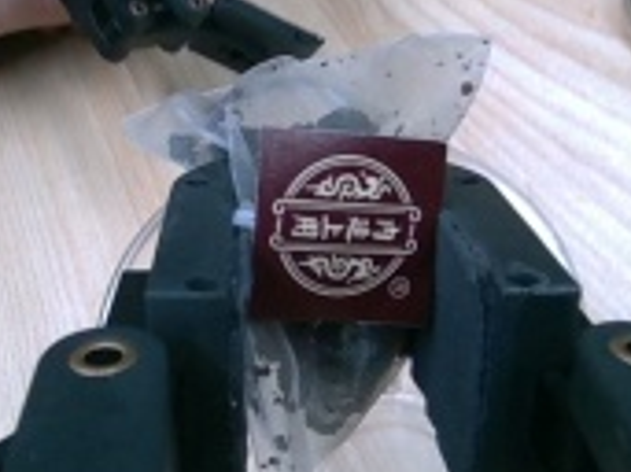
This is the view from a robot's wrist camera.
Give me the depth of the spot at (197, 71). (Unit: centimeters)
28.9 cm.
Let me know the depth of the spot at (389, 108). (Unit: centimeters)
11.8 cm.
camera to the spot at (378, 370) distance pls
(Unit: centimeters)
10.0 cm.
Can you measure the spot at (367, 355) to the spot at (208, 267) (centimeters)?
2.8 cm.
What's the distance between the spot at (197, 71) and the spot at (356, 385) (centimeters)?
21.0 cm.
